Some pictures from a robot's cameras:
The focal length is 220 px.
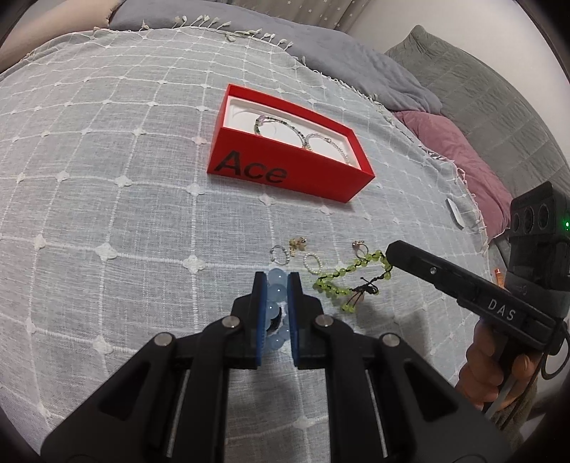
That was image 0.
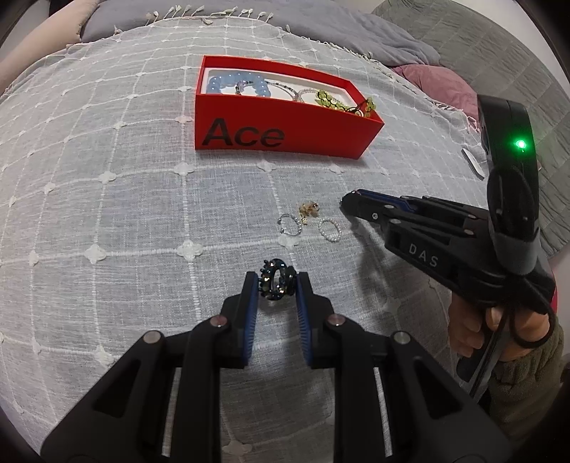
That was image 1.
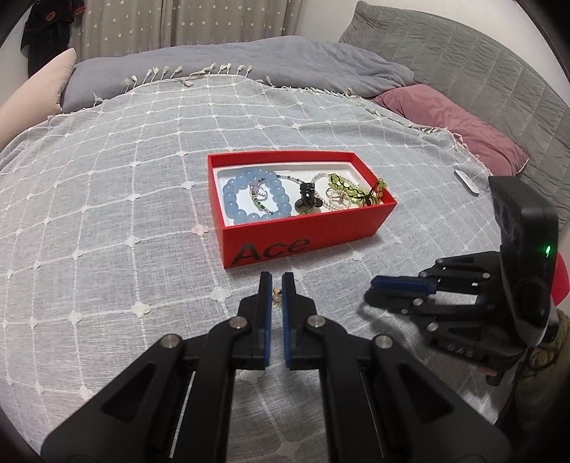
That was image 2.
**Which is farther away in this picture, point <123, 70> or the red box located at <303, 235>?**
point <123, 70>

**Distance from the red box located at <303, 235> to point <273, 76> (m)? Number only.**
0.596

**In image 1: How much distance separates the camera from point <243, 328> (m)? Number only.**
0.077

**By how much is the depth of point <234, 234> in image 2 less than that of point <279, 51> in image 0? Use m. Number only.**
0.344

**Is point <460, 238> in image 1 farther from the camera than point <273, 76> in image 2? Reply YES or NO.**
NO.

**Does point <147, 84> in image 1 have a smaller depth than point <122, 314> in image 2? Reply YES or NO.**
NO.

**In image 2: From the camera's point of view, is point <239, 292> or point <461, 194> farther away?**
point <461, 194>

